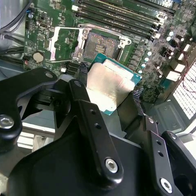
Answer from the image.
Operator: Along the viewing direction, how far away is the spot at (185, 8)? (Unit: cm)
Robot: 27.2 centimetres
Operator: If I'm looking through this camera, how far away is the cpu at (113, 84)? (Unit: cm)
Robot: 14.3 centimetres
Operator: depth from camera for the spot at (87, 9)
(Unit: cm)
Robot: 26.9 centimetres
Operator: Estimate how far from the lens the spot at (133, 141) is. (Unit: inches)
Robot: 4.4 inches
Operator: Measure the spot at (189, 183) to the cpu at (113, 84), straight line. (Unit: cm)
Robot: 8.8 centimetres
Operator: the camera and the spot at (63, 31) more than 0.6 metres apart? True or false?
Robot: False
